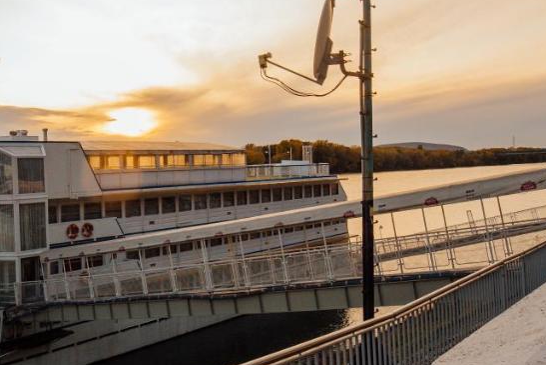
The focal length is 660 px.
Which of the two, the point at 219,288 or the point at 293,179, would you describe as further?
the point at 293,179

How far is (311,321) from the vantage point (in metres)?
37.1

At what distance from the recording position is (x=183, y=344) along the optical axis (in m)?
31.2

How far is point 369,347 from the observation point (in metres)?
6.47

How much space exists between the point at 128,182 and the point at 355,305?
14.2 m

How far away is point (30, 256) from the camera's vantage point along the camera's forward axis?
2432cm

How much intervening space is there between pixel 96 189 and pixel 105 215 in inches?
63.4

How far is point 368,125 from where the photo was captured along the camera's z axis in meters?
15.3

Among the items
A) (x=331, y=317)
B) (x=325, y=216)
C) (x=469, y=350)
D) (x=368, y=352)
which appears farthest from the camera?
(x=331, y=317)

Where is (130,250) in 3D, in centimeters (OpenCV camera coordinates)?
(-634, 301, 2839)

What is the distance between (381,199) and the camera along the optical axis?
2306 cm

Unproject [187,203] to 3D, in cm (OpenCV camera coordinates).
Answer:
(-466, 113, 3476)

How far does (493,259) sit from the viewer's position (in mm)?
19336

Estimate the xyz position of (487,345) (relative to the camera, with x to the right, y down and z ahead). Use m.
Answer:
(1.43, 1.12, 4.86)

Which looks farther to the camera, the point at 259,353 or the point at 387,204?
the point at 259,353

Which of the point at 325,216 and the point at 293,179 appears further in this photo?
the point at 293,179

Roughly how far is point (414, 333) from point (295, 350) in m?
2.69

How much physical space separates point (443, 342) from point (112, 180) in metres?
23.6

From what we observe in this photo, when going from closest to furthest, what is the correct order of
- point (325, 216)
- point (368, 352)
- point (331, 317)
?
1. point (368, 352)
2. point (325, 216)
3. point (331, 317)

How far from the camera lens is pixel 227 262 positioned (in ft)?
67.4

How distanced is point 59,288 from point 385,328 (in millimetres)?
19719

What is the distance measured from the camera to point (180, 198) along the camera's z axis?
34260 millimetres

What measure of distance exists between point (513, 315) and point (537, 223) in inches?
791
